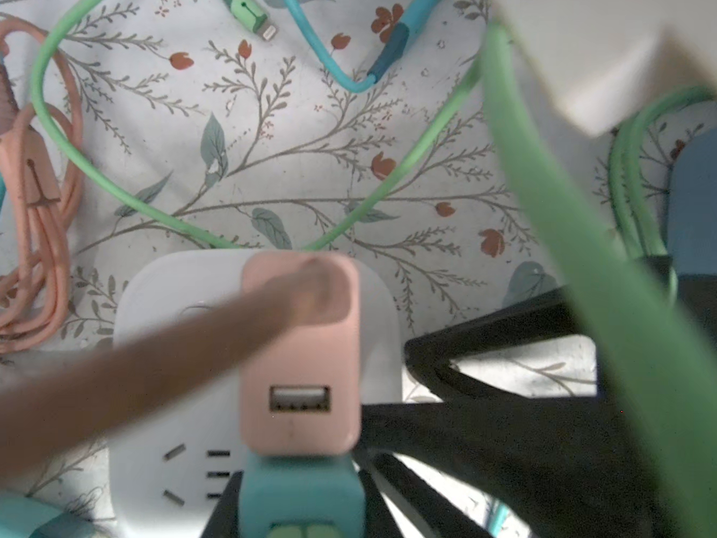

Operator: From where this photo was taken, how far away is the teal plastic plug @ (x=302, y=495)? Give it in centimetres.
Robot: About 7.0 cm
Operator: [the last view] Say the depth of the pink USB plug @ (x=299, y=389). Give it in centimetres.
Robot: About 7.3 cm
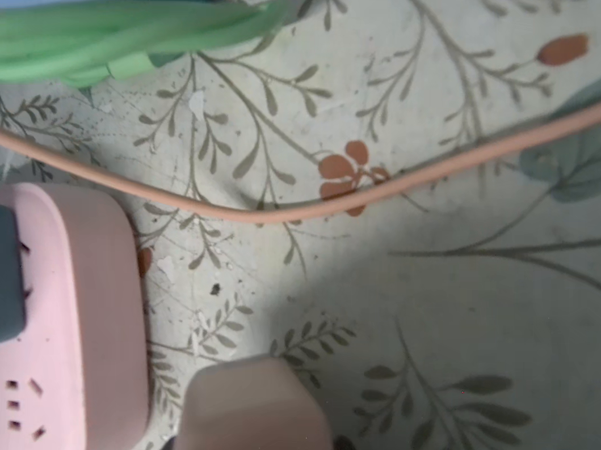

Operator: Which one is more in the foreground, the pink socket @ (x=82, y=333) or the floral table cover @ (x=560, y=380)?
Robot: The floral table cover
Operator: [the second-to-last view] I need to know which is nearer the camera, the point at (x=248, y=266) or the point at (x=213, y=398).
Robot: The point at (x=248, y=266)
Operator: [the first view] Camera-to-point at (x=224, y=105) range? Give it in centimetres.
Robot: About 15.1 cm
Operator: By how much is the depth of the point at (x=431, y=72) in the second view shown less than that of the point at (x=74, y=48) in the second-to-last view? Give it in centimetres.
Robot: 4.4 cm
